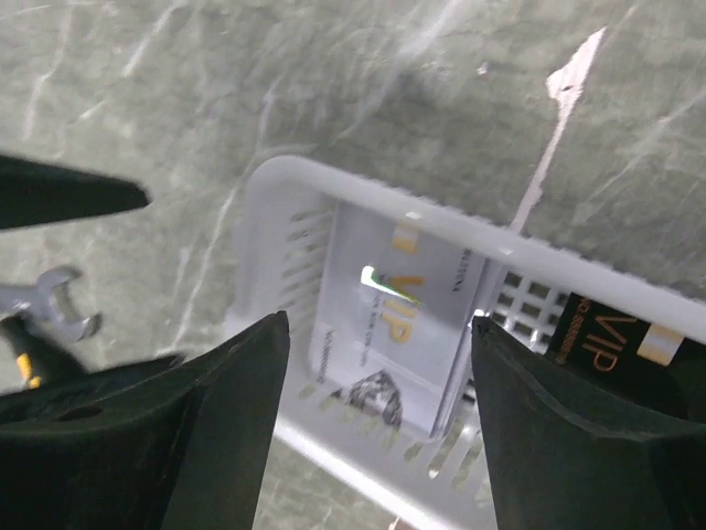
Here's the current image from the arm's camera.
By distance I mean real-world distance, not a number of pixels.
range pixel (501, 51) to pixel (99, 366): 31.2 centimeters
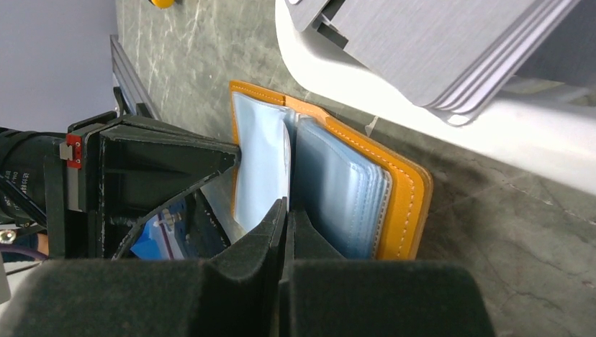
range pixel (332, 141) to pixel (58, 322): 10.8 centimeters
